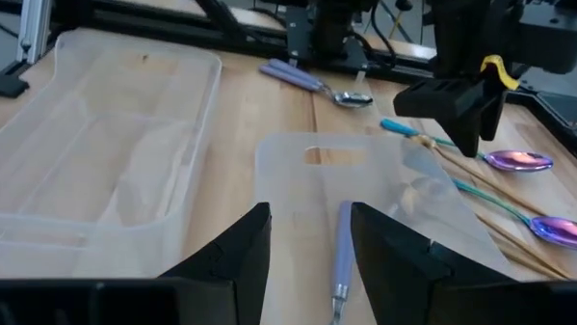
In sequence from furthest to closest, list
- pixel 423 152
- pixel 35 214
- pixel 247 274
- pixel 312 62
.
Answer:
pixel 312 62, pixel 423 152, pixel 35 214, pixel 247 274

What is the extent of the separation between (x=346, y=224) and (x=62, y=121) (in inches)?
11.75

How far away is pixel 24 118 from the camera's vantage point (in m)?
0.303

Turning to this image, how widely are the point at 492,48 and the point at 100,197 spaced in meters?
0.340

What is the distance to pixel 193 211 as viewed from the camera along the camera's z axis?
0.878 feet

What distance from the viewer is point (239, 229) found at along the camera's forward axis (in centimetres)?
8.1

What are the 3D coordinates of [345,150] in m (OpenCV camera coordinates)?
(0.067, -0.014, 0.369)

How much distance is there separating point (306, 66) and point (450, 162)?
248 millimetres

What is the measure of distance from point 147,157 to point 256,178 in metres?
0.107

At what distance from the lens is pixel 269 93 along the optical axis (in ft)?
1.399

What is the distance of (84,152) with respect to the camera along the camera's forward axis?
0.944 ft

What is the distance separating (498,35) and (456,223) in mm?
182

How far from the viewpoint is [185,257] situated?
23.7 cm

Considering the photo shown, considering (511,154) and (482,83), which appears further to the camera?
(511,154)

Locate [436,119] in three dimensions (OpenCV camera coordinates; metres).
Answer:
(0.119, -0.035, 0.250)

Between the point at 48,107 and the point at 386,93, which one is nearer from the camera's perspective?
the point at 48,107

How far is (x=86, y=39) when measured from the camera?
429mm

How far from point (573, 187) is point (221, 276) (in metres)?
0.524

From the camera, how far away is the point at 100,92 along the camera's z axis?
35.4cm

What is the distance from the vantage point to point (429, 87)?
264mm

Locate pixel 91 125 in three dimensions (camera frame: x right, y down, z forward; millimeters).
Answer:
(-201, -37, 314)

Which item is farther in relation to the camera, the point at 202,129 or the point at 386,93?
the point at 386,93

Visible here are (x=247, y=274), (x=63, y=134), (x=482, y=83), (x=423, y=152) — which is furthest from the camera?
(x=423, y=152)
